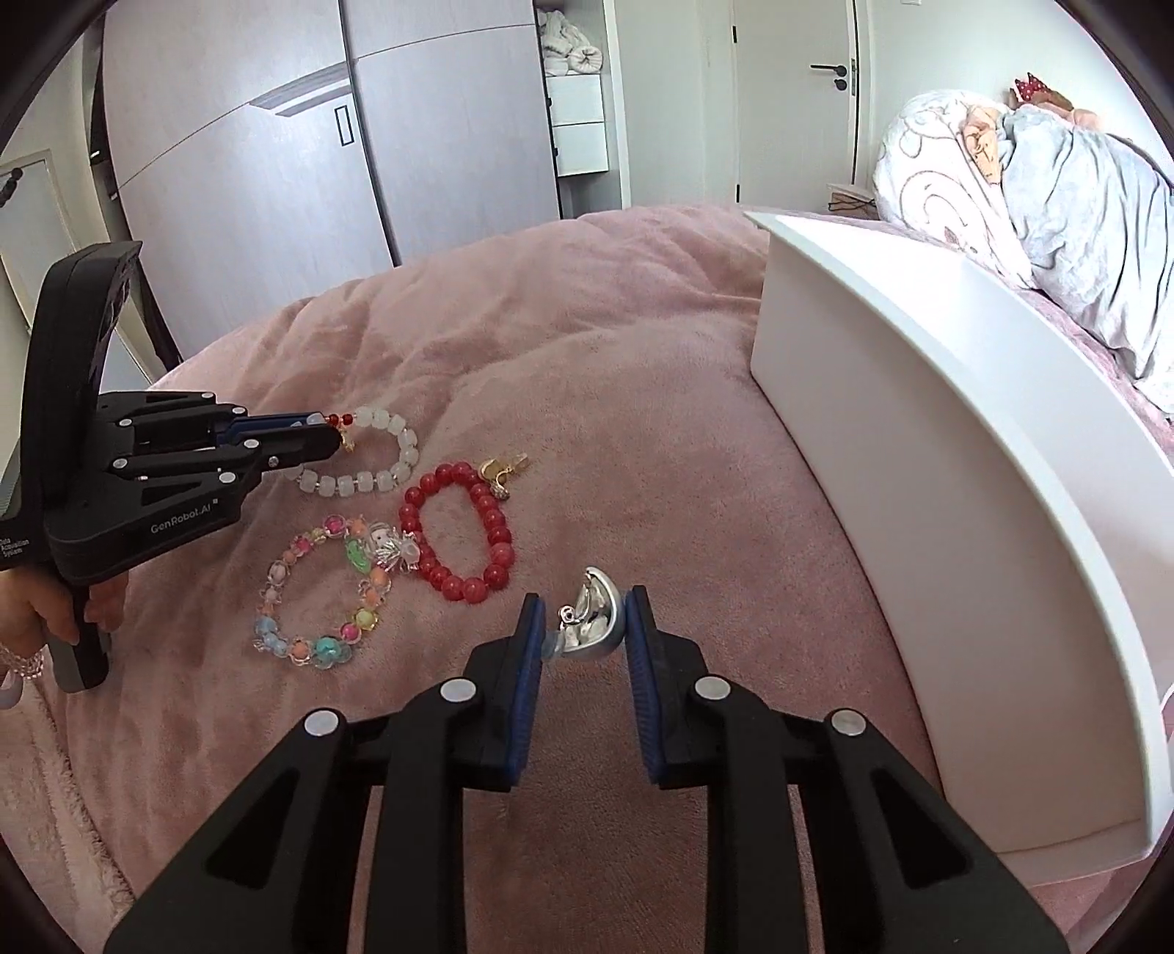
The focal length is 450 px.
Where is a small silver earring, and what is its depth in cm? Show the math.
Pixel: (591, 621)
Edge pixels: (569, 658), (616, 586)
Size in the image = sqrt((616 - 569)^2 + (658 - 586)^2) = 86 px
Physical size: about 2.2 cm
Depth = focal length * physical size / size in the image = 450 * 2.2 / 86 = 11.5 cm
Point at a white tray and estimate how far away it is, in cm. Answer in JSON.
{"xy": [954, 470], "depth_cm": 10.0}
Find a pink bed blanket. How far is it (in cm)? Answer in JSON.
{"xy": [624, 382], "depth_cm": 24.2}
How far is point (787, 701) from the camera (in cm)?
13.0
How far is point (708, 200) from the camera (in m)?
2.04
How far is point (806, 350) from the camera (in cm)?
18.3
